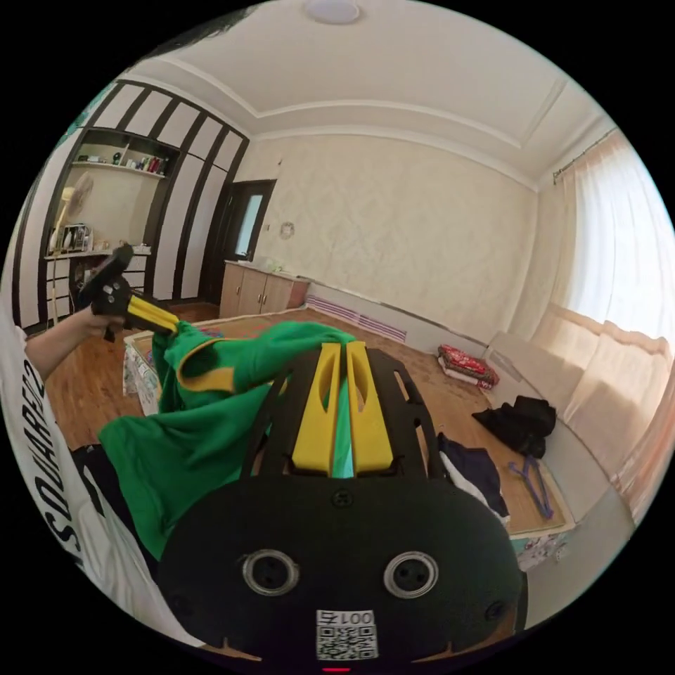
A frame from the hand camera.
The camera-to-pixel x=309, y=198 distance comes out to 2.37 m.
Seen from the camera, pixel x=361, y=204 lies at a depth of 2.21 m.
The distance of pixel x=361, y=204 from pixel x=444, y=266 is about 1.33 m.
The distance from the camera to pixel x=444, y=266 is 2.12 m.
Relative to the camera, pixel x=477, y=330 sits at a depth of 2.16 m.
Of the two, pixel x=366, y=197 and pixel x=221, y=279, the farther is pixel x=221, y=279.
